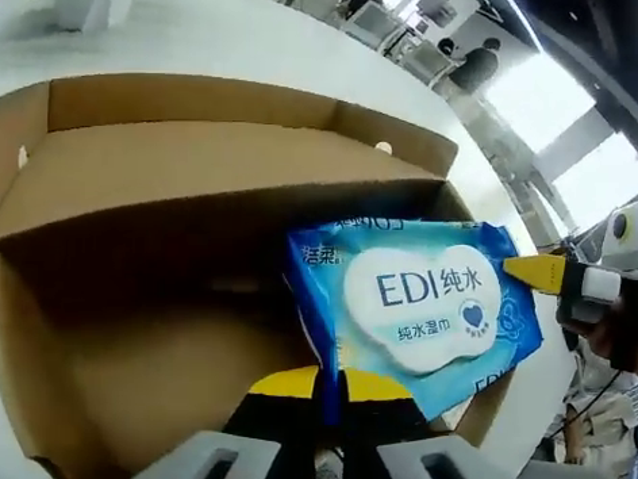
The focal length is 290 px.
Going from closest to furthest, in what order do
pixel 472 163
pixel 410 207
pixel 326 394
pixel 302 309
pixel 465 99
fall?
1. pixel 326 394
2. pixel 302 309
3. pixel 410 207
4. pixel 472 163
5. pixel 465 99

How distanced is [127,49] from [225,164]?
29.6cm

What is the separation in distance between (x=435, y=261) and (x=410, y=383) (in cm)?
7.3

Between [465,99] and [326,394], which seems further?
[465,99]

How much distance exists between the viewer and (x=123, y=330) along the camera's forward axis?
4.84 inches

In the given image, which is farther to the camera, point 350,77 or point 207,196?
point 350,77

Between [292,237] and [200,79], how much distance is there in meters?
0.160

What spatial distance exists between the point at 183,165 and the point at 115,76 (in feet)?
0.423

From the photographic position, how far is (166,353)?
0.131 meters

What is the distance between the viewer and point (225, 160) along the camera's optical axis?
12.9cm

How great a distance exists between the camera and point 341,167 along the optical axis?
0.164m

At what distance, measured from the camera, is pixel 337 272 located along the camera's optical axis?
0.471 ft

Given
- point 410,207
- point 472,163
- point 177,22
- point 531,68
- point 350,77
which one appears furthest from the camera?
point 531,68

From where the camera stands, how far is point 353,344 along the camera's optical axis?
12.4 centimetres

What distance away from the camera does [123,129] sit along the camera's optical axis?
0.507ft

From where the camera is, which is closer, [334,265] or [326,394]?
[326,394]

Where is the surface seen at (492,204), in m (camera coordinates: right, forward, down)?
(0.426, 0.604, -0.084)

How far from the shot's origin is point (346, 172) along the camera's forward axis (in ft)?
0.508

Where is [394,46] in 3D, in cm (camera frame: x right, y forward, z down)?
(91.6, 289.6, -242.5)

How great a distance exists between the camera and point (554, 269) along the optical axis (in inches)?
5.71

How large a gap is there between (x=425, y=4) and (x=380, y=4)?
1109 millimetres

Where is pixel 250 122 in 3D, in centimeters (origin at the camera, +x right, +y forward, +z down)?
(-6.4, 24.4, -10.8)

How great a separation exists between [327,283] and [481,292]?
0.101 metres
